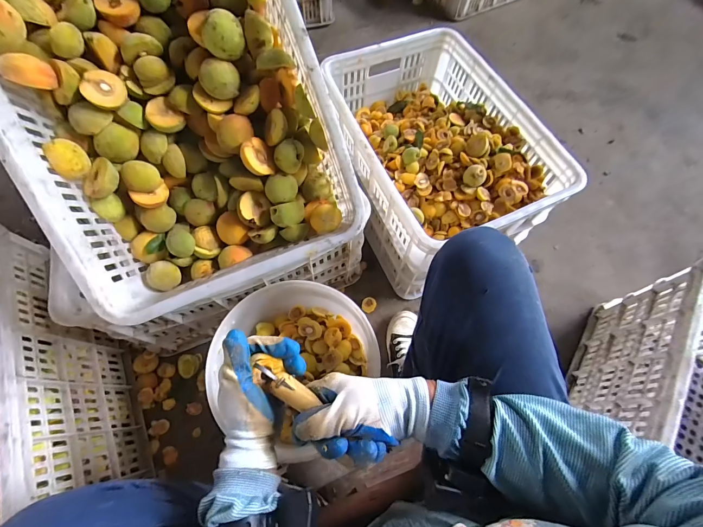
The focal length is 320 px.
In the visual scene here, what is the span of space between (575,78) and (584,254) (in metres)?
0.674

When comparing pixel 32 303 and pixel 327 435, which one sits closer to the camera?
pixel 327 435

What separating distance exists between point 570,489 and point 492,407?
79mm

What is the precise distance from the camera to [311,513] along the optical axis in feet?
0.977

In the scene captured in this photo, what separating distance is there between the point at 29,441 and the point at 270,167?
492 mm

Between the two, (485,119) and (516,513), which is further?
(485,119)

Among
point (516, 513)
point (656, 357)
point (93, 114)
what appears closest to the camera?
point (516, 513)

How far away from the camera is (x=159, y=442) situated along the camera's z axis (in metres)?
0.660

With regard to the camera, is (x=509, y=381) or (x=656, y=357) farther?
(x=656, y=357)

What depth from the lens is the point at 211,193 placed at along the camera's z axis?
50.1 cm

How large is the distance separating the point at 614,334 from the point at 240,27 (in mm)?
877

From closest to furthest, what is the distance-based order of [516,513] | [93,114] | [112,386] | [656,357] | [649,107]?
[516,513] < [93,114] < [656,357] < [112,386] < [649,107]

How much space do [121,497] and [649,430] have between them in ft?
2.220

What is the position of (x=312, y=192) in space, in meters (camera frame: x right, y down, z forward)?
(-0.060, -0.110, 0.498)

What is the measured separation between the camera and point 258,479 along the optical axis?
312 millimetres

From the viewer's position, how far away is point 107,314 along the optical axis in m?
0.392

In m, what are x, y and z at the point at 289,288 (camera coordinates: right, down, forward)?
(-0.109, 0.043, 0.562)

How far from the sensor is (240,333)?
34.7cm

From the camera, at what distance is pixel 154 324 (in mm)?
575

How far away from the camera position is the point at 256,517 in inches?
11.52

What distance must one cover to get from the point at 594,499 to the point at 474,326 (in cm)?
16.3

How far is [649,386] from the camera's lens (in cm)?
50.8

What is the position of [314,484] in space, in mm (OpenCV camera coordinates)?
(-70, 425, 617)
